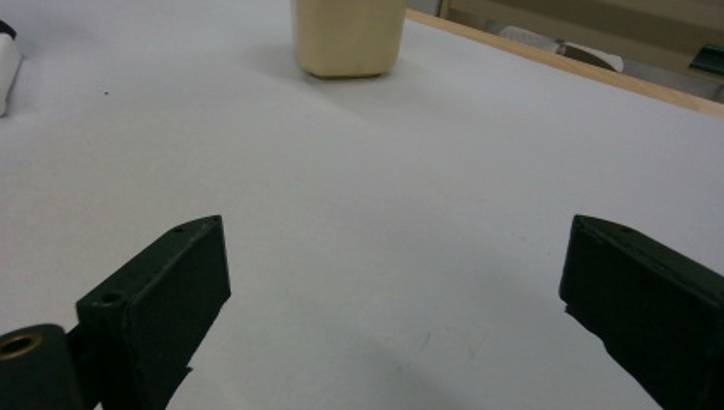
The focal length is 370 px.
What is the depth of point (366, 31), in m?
0.270
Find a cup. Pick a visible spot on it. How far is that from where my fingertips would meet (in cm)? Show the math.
Where the fingertips would meet: at (390, 233), depth ≈ 11.2 cm
Cup: at (347, 29), depth ≈ 26.6 cm
Forward = object depth − fingertip depth = 26.6 − 11.2 = 15.4 cm
Right of the fingertips ≈ -1.8 cm
Down from the fingertips ≈ -13.5 cm
Straight-line distance = √(forward² + right² + down²) = √(15.4² + (-1.8)² + (-13.5)²) = 20.6 cm
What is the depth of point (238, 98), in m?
0.271
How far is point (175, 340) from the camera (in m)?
0.070
